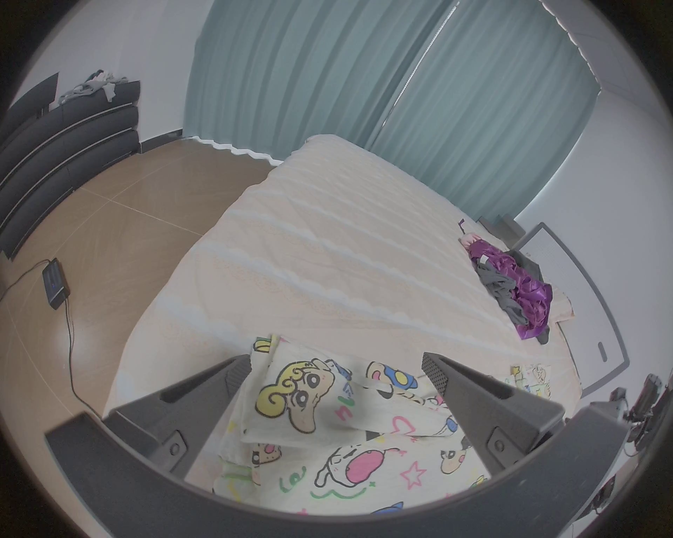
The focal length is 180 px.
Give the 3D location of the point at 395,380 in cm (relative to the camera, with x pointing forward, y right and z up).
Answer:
(14.0, 5.2, -9.8)

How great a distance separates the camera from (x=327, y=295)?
7.36 inches

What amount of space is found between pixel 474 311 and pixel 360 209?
307 millimetres

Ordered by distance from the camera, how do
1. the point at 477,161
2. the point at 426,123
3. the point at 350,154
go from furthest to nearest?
the point at 477,161 > the point at 426,123 > the point at 350,154

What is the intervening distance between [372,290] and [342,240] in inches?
3.43

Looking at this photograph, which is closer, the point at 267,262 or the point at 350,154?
the point at 267,262

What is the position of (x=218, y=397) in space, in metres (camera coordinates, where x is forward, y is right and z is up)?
(0.060, -0.051, -0.056)

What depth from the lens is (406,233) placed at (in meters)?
0.379

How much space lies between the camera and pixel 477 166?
3.828 feet

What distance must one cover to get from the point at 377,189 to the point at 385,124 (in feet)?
3.264

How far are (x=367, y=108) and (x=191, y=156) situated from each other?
1.319 meters

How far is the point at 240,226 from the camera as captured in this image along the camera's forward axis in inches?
8.12

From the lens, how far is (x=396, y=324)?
19.8 centimetres

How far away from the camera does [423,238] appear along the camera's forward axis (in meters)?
0.405

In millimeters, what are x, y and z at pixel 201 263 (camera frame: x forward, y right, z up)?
(155, -133, 5)

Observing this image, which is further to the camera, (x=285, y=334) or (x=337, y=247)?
(x=337, y=247)

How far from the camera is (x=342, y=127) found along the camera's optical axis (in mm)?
1128

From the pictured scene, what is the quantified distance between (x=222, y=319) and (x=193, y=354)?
0.035m

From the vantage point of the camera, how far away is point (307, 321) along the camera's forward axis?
15.7 cm

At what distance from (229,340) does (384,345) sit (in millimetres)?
142

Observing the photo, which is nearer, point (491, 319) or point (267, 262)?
point (267, 262)

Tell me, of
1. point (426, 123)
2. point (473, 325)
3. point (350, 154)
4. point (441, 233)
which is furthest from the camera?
point (426, 123)

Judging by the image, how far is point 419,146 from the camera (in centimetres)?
114.9
